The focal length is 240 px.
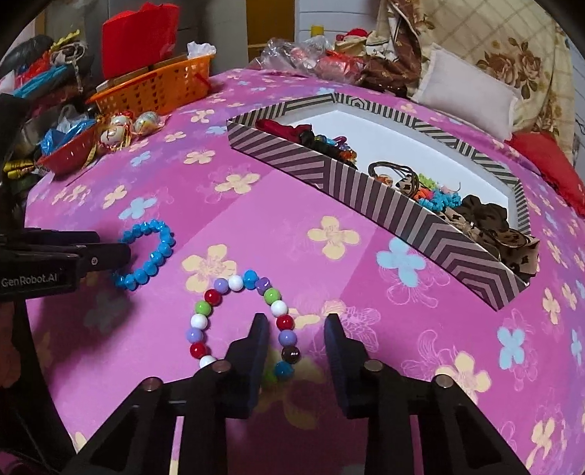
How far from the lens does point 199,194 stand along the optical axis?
8.19 inches

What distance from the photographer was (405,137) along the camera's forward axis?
309 millimetres

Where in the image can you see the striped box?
(370,196)

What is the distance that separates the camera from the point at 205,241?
16.7cm

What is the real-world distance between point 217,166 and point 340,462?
272mm

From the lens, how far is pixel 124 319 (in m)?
0.121

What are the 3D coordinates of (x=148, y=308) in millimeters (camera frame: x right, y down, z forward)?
(-94, 44, 129)

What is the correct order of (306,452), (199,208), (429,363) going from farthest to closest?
1. (199,208)
2. (429,363)
3. (306,452)

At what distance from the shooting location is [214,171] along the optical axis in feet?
0.775

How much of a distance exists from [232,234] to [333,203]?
0.285 ft

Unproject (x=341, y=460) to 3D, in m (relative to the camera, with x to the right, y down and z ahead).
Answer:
(0.024, 0.104, 0.073)

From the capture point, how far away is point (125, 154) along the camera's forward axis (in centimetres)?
30.3

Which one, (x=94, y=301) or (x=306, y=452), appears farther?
(x=94, y=301)

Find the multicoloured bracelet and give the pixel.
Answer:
(243, 323)

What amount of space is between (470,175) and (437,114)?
1.043 ft

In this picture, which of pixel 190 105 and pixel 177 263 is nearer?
pixel 177 263

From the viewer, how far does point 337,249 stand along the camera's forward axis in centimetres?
16.3

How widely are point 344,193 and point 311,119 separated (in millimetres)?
210

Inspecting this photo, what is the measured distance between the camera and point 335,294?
13.8 centimetres
